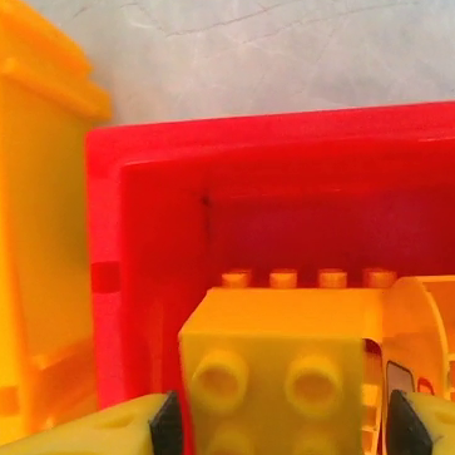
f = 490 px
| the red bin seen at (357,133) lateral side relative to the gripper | right |
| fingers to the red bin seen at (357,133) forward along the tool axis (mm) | 40 |
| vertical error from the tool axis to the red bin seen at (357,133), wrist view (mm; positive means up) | +44 |
